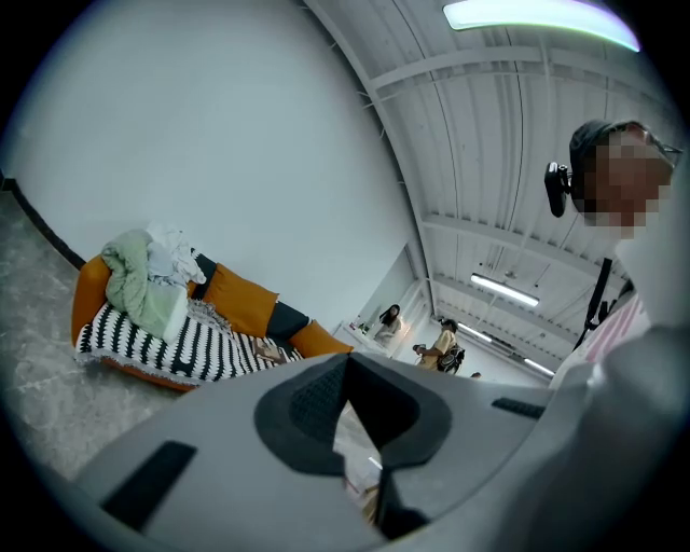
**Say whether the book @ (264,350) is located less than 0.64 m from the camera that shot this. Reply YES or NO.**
NO.

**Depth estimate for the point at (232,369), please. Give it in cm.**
55.1 cm.

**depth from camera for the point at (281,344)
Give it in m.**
1.130 m.

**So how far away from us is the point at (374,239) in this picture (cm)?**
174.4 cm.

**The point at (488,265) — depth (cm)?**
184.3 cm.

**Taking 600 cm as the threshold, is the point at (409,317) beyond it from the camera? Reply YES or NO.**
NO.

